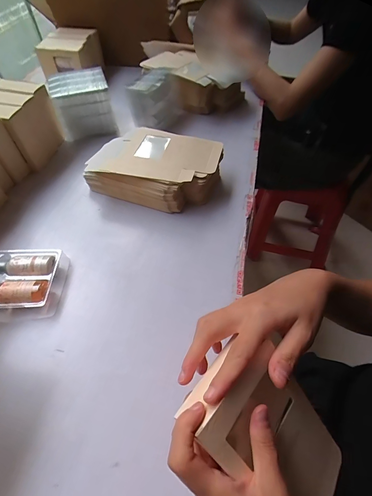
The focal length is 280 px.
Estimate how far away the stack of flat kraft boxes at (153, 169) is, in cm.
46.3
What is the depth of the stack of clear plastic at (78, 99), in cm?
55.8
